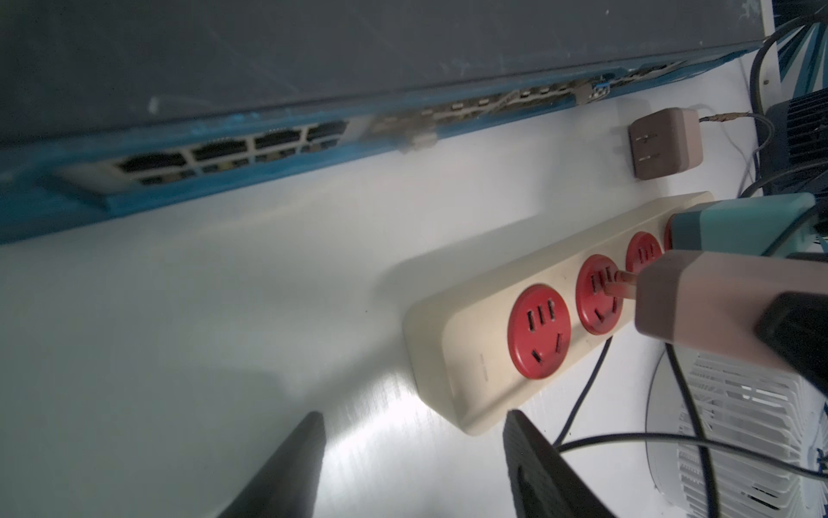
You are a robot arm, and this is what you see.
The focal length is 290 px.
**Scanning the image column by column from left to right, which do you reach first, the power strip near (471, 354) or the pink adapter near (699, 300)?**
the power strip

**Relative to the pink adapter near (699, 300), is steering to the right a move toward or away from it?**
toward

